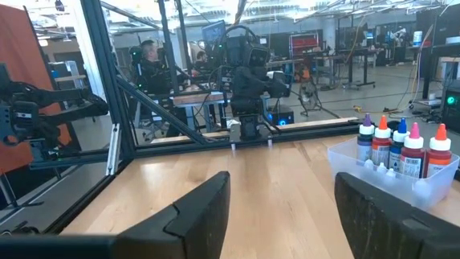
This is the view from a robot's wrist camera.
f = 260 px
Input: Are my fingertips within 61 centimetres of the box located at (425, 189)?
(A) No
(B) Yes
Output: B
